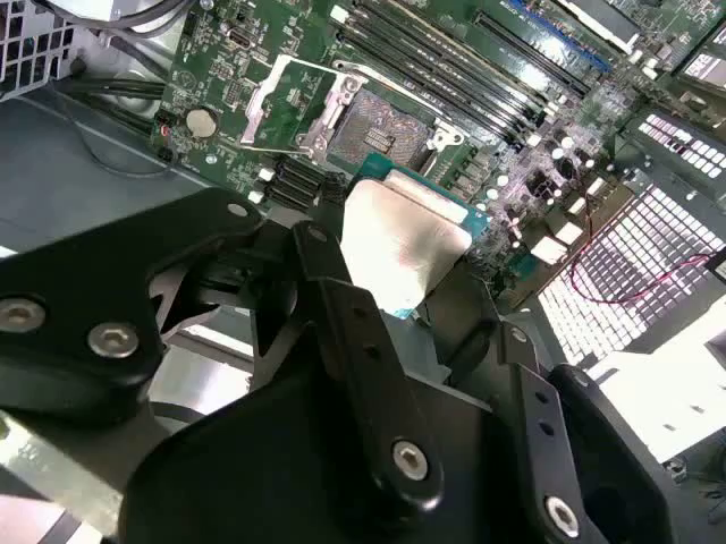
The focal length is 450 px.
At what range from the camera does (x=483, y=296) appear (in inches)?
5.28

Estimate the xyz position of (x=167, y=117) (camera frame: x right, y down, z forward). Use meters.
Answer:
(-0.131, -0.104, 0.304)

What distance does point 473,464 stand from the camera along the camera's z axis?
0.075 meters

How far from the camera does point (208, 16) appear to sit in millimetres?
276

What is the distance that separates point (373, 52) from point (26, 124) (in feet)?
0.739

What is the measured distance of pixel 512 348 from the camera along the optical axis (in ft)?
0.368

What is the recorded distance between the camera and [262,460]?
6.0cm

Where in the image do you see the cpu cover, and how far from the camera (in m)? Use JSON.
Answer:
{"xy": [323, 113], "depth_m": 0.302}

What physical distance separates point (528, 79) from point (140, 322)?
0.297 metres

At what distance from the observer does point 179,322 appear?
97 millimetres

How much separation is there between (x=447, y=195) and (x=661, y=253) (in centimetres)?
19.5

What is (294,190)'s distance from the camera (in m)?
0.339

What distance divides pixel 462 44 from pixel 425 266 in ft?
0.638

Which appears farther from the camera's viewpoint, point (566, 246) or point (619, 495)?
point (566, 246)

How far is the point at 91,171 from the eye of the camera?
0.924 ft

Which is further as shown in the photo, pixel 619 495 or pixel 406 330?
pixel 406 330

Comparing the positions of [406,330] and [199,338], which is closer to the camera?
[199,338]

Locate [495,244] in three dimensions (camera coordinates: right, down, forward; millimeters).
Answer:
(109, -21, 366)
